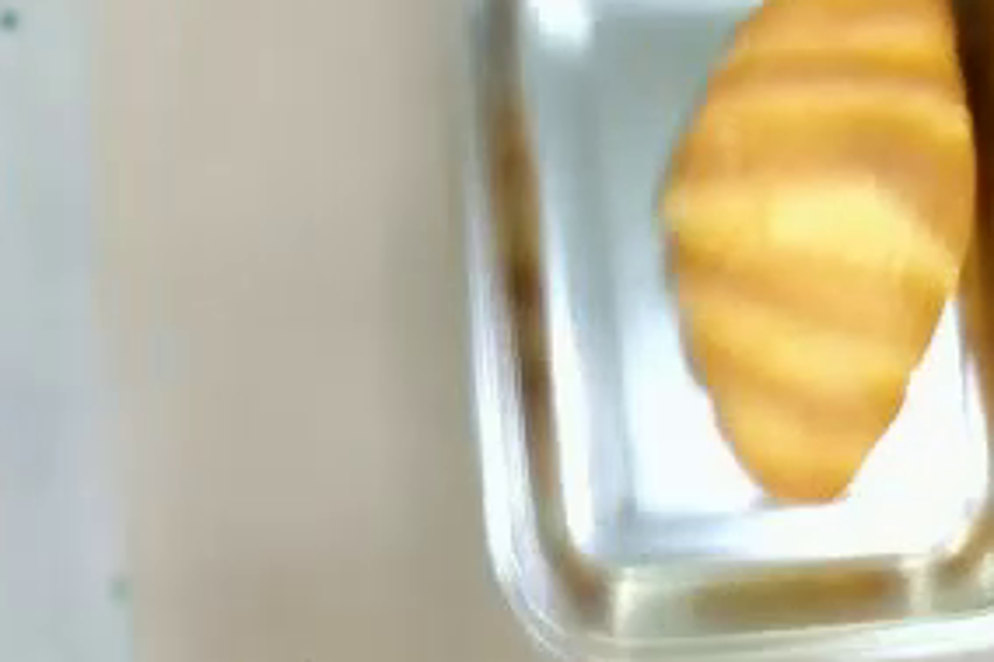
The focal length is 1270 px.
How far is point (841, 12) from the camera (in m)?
0.277
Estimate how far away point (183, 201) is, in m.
0.316
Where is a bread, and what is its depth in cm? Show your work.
Location: (824, 197)
Opposite edges: (659, 201), (974, 201)
Apparent size = 974 - 659 = 315 px
Physical size ≈ 7.0 cm
Depth = focal length * physical size / apparent size = 1270 * 7.0 / 315 = 28.2 cm
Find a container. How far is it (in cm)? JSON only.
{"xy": [498, 152], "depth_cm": 27.4}
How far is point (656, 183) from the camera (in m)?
0.310
